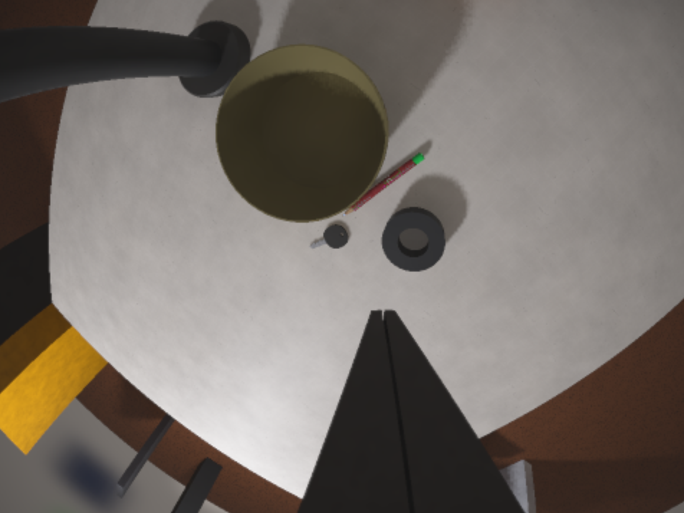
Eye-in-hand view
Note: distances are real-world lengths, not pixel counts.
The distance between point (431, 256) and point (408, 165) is 9.4 centimetres.
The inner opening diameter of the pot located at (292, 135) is 15.5 centimetres.
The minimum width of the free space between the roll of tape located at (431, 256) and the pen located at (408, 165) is 2.7 centimetres.
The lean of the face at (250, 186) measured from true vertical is 9 degrees.
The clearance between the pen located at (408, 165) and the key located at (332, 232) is 1.2 centimetres.
